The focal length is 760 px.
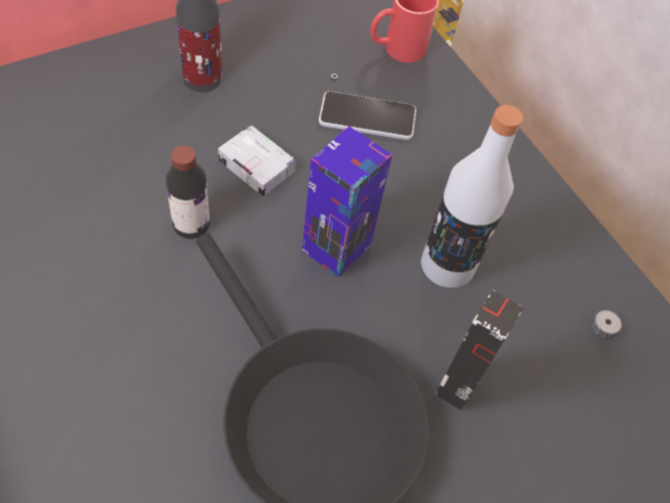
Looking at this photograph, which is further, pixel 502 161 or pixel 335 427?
pixel 335 427

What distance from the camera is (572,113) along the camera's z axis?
150.1 cm

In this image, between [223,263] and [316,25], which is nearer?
[223,263]

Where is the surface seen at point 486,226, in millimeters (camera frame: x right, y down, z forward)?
(183, -31, 935)

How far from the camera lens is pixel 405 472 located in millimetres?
881

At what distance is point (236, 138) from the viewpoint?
1132 mm

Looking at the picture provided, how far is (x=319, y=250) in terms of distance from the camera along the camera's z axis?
1031 millimetres

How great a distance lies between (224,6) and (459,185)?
0.649 m

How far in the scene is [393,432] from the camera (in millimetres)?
930

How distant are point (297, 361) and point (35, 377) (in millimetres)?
327

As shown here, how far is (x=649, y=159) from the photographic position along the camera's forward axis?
136.8cm

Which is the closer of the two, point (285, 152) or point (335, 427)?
point (335, 427)

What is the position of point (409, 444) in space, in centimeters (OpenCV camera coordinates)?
(8.8, 22.9, 90.7)

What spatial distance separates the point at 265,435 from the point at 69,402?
0.800 ft

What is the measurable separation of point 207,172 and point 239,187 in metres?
0.055

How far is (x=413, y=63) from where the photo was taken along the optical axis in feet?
4.238

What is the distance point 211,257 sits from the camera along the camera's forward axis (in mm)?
967
